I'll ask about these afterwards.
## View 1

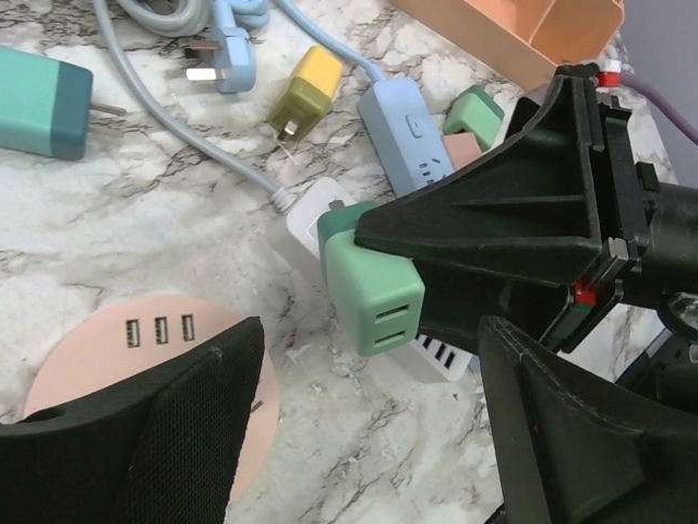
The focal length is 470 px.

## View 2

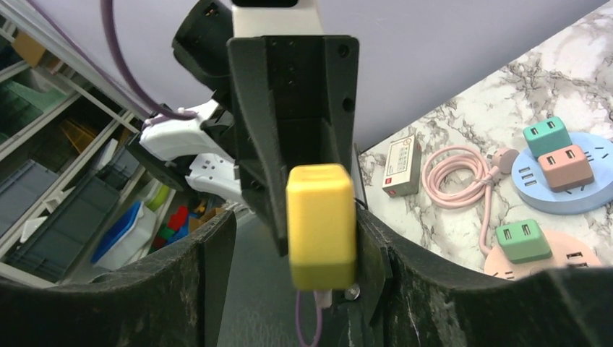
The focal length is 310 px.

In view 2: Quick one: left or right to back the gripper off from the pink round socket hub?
Left.
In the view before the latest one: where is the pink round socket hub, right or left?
Left.
